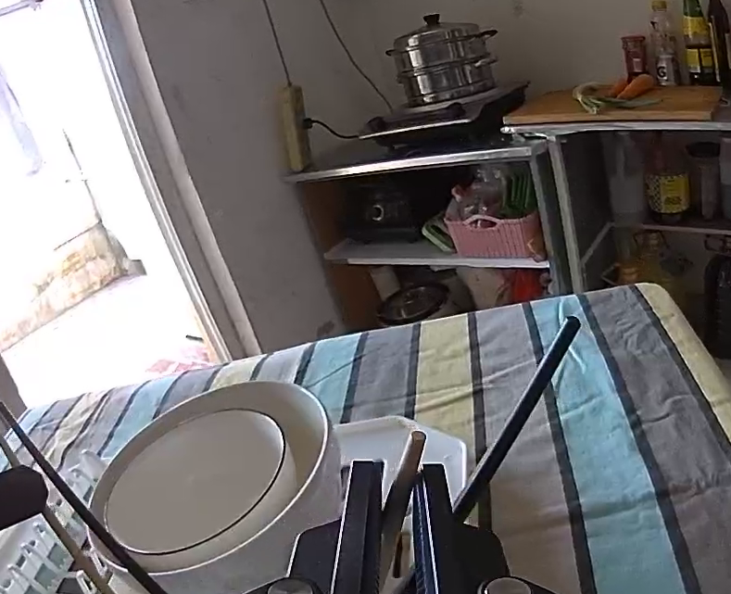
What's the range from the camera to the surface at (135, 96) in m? 1.28 metres
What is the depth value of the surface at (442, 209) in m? 1.50 metres
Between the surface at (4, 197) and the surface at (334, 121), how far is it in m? 2.05 metres
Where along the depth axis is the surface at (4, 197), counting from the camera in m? 2.57 metres
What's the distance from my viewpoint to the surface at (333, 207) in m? 1.65 metres
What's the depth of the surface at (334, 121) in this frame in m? 1.64 metres
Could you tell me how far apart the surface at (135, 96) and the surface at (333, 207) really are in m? 0.65 metres
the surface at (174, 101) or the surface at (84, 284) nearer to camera The surface at (174, 101)
